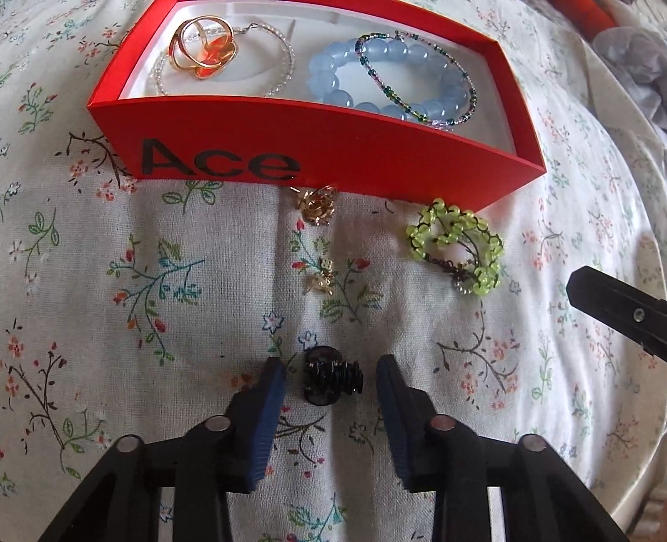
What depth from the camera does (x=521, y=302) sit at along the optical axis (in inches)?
6.22

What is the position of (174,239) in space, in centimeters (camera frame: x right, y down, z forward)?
(-6.8, -1.8, 11.7)

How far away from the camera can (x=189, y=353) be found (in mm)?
112

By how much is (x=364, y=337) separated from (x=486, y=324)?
0.224 ft

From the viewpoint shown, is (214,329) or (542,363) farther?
(542,363)

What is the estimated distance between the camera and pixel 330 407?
0.123m

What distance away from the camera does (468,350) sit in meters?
0.139

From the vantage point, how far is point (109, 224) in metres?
0.108

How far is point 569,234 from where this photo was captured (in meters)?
0.189

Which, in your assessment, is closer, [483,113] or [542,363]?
[483,113]

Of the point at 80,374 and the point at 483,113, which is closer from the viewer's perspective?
the point at 80,374

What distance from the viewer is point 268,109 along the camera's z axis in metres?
0.083

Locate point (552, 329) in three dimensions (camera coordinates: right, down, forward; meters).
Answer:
(0.147, 0.033, 0.167)

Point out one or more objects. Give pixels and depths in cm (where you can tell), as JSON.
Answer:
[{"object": "clear small-bead bracelet", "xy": [284, 63]}, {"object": "tiny gold charm", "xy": [322, 278], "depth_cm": 13.4}, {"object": "pale blue round-bead bracelet", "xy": [334, 90]}, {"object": "thin green-and-purple seed-bead bracelet", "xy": [459, 75]}, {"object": "floral-print cloth", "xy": [175, 292], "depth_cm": 11.4}, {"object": "orange-lit stone", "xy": [204, 50], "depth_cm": 9.7}]

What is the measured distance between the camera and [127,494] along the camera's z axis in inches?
1.74

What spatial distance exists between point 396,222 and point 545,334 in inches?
4.96

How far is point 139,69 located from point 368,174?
11.1 centimetres

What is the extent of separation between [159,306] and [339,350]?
3.11 inches
